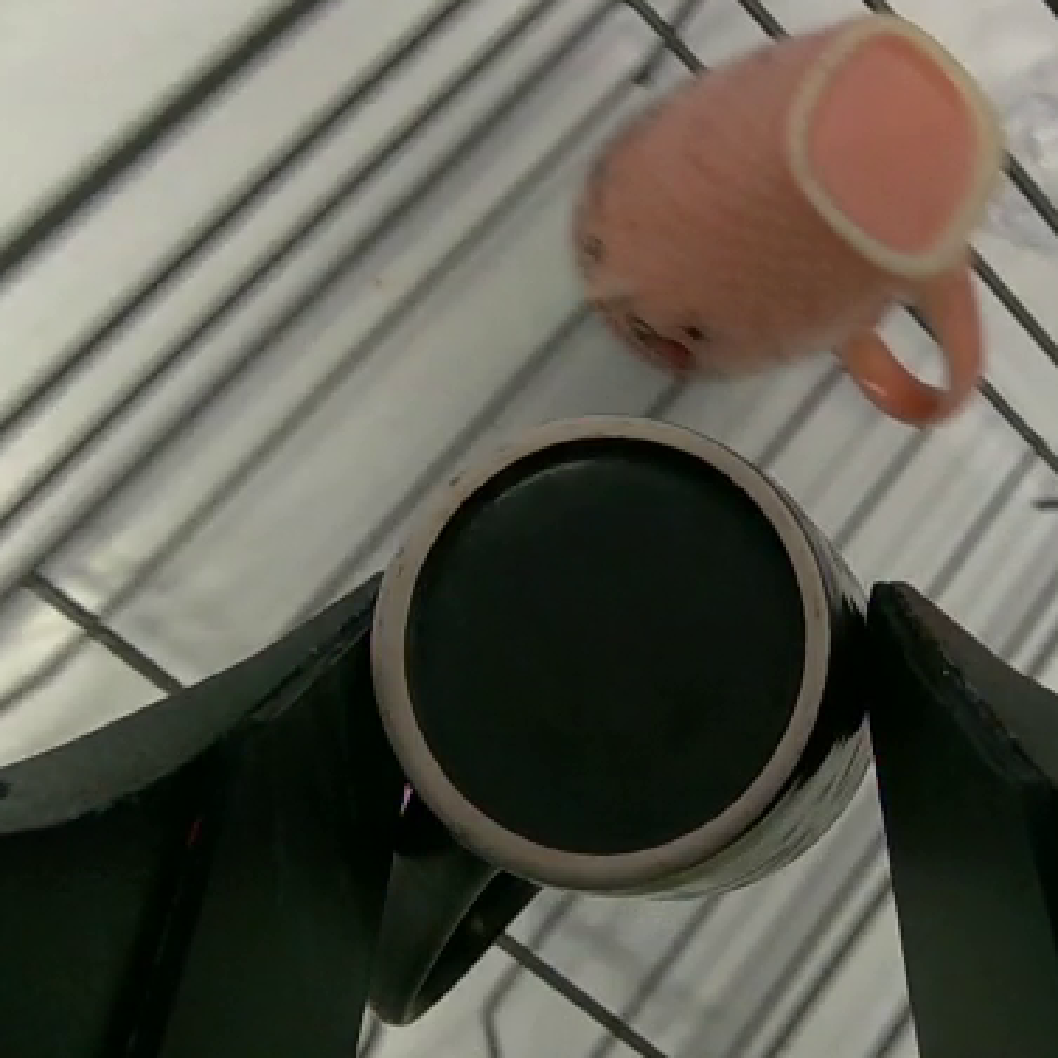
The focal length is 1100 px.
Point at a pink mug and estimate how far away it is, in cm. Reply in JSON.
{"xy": [804, 189], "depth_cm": 18.9}
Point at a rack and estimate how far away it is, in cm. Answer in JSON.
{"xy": [43, 562], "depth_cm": 23.9}
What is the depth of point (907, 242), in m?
0.195
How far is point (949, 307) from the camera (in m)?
0.212
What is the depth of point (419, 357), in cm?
27.2
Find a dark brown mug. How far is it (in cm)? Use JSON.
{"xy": [618, 666], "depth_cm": 11.3}
